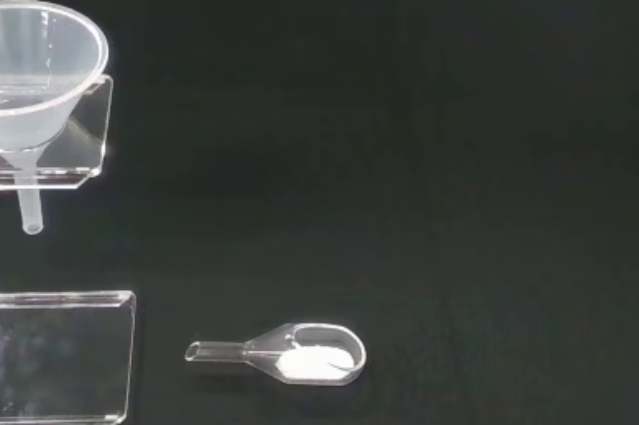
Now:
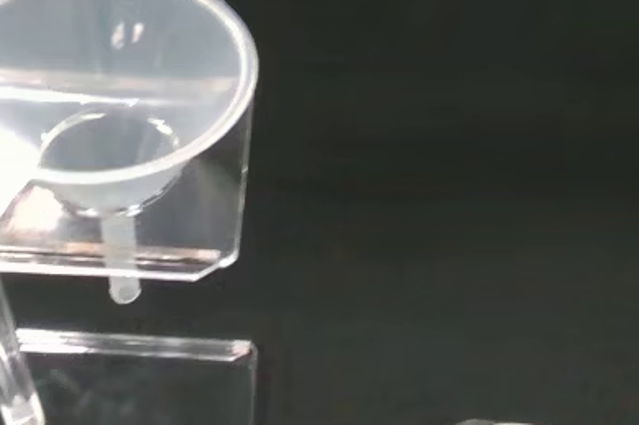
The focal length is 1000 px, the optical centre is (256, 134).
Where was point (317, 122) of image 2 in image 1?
[183, 141]
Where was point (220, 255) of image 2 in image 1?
[91, 168]
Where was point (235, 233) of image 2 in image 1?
[100, 160]
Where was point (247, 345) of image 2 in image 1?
[128, 293]
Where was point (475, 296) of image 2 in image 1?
[298, 252]
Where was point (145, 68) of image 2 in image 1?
[40, 68]
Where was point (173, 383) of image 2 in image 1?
[73, 322]
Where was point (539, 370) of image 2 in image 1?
[342, 297]
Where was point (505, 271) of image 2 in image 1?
[320, 235]
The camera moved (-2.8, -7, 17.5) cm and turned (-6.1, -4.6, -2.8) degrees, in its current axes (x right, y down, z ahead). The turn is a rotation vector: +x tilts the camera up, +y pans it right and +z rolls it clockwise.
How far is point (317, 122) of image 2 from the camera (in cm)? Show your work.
Same point in image 1: (183, 141)
Lens distortion: small
Corrected for the turn = (183, 141) rotated by (6.1, 4.6, 2.8) degrees = (266, 33)
Shift in y = 33 - 122 = -89 px
Pixels from centre = 33 - 134 = -101 px
Depth = (focal length · move down - pixels from centre · move ahead) / shift = (1000 · (-7) - (-101) · 17.5) / (-89) = (-7000 - (-1767.5)) / (-89) = -5232.5 / (-89) = 58.8 cm
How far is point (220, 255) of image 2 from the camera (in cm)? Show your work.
Same point in image 1: (91, 168)
Lens distortion: small
Corrected for the turn = (91, 168) rotated by (6.1, 4.6, 2.8) degrees = (173, 55)
Shift in y = 55 - 255 = -200 px
Pixels from centre = 55 - 134 = -79 px
Depth = (focal length · move down - pixels from centre · move ahead) / shift = (1000 · (-7) - (-79) · 17.5) / (-200) = (-7000 - (-1382.5)) / (-200) = -5617.5 / (-200) = 28.1 cm
